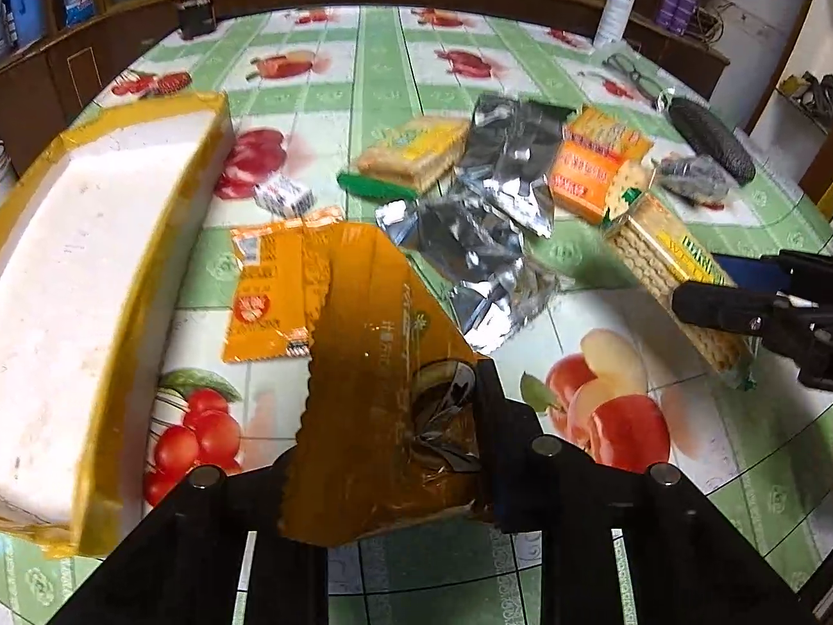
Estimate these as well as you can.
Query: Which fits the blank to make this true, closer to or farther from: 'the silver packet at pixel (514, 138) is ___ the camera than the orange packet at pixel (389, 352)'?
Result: farther from
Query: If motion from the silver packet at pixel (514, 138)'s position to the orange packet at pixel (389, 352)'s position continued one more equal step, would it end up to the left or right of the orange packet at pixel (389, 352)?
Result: left
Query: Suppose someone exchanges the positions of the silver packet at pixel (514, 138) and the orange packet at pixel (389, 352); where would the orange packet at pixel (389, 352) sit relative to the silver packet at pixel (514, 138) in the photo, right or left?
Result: right
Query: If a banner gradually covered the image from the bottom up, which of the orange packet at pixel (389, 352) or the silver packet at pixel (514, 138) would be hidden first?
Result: the orange packet
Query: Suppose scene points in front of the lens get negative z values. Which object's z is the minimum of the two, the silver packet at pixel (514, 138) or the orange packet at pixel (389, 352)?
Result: the silver packet
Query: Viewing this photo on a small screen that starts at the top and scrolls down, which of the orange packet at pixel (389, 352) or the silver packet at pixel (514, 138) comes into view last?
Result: the orange packet
